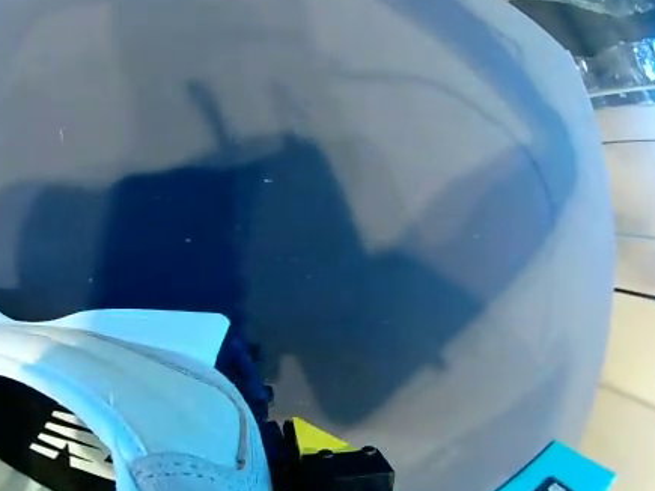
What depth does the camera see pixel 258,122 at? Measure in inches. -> 6.4 inches.
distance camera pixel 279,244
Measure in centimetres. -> 16.6 centimetres.
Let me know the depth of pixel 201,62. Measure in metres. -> 0.150 metres.
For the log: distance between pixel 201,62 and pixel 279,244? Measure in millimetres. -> 116 millimetres.
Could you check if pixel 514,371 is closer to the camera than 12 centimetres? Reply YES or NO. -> NO.
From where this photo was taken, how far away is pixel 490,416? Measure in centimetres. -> 24.8 centimetres.
